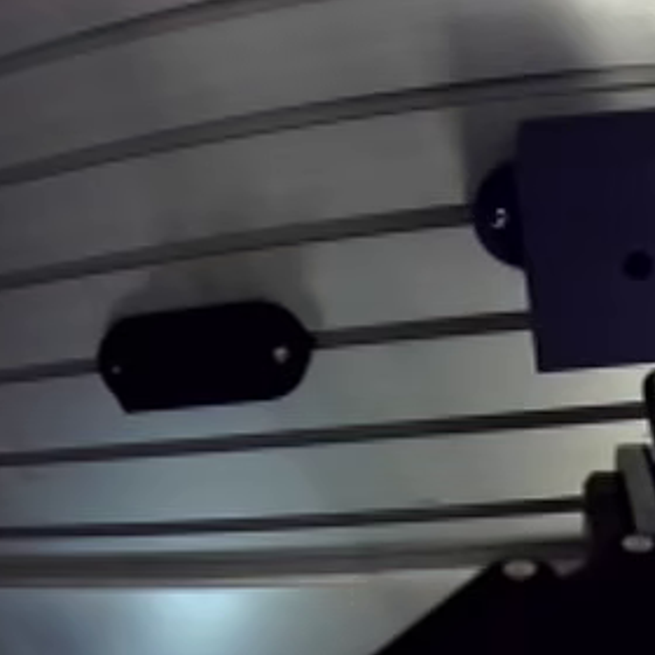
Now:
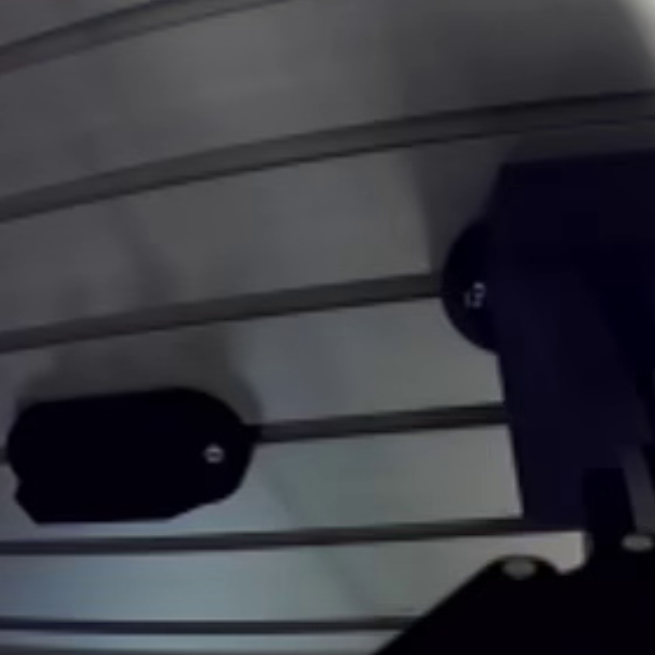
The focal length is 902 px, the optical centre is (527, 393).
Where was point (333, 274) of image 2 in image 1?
[386, 206]
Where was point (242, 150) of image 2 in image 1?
[318, 108]
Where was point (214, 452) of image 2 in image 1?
[281, 353]
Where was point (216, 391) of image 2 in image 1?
[285, 303]
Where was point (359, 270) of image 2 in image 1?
[406, 202]
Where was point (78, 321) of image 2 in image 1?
[169, 247]
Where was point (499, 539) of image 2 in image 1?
[510, 433]
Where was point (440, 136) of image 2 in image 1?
[473, 99]
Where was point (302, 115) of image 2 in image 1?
[369, 80]
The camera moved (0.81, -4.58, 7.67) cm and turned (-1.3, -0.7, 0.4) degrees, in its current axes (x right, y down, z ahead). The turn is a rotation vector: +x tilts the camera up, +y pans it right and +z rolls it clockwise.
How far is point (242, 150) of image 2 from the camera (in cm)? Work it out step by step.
Match in image 1: (318, 108)
Lens distortion: too large to triangulate
Estimated depth ≈ 25.9 cm
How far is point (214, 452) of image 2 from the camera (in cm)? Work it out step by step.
Match in image 1: (281, 353)
Lens distortion: too large to triangulate
Estimated depth ≈ 30.5 cm
